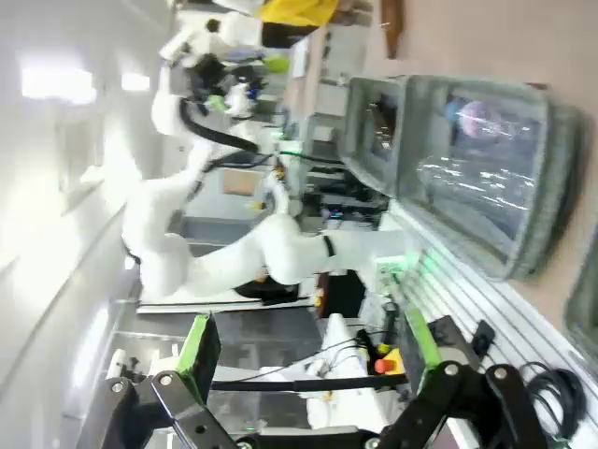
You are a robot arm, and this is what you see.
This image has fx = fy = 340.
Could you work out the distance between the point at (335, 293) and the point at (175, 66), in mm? 1866 mm
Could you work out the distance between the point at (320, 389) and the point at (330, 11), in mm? 2373 mm
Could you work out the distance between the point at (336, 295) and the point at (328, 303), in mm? 87 mm
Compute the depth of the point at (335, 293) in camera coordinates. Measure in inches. 86.8 in
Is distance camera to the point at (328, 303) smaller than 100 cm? no
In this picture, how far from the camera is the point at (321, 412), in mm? 1212 mm
